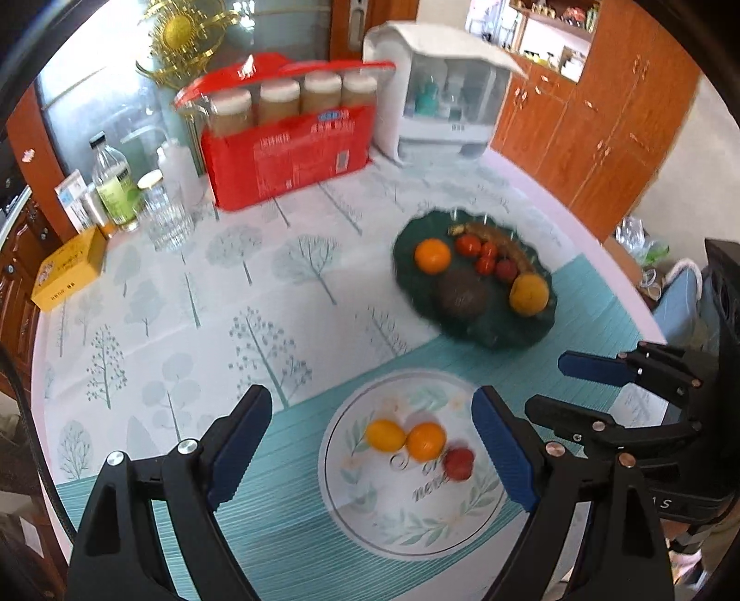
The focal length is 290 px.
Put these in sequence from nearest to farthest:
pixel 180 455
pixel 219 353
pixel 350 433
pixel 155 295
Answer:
pixel 180 455
pixel 350 433
pixel 219 353
pixel 155 295

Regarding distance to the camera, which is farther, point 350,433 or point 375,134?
point 375,134

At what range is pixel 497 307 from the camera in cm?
34.7

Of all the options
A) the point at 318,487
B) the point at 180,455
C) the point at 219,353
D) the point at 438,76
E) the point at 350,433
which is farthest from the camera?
the point at 438,76

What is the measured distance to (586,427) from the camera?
0.102 m

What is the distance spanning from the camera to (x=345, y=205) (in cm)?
43.1

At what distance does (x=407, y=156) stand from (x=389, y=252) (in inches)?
10.44

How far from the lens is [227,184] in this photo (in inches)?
13.75

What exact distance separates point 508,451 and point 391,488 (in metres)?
0.198

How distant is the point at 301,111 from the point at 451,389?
1.376ft

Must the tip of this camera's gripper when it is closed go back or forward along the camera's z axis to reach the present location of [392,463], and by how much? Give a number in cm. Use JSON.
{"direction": "forward", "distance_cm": 11.7}

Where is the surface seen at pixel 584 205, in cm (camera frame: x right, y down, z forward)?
(141.7, -70.9, 136.1)

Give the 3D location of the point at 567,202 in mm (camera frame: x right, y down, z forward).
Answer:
(1357, -753, 1478)

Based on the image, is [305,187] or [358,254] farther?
[305,187]

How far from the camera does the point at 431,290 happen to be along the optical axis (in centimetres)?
34.3

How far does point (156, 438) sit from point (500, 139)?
242.5cm

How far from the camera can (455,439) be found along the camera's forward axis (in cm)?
26.4

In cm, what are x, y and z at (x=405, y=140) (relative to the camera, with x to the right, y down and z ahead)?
(7.0, -32.4, 46.0)

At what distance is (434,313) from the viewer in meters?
0.310

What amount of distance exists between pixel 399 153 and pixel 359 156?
93mm

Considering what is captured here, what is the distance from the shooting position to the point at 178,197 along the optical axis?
340mm

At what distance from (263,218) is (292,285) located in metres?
0.143

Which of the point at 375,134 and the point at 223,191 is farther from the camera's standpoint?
the point at 375,134

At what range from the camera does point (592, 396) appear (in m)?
0.296

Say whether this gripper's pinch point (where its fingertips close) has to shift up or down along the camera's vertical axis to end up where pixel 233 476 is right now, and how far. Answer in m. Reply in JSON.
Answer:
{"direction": "down", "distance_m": 0.019}

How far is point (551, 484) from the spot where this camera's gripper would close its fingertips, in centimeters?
9.1

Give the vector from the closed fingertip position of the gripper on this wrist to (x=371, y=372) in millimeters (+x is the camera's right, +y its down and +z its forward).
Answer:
(3, 27, 164)
